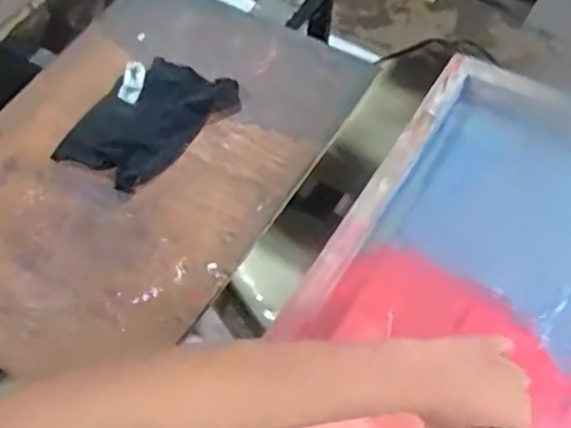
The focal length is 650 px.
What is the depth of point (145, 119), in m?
0.82
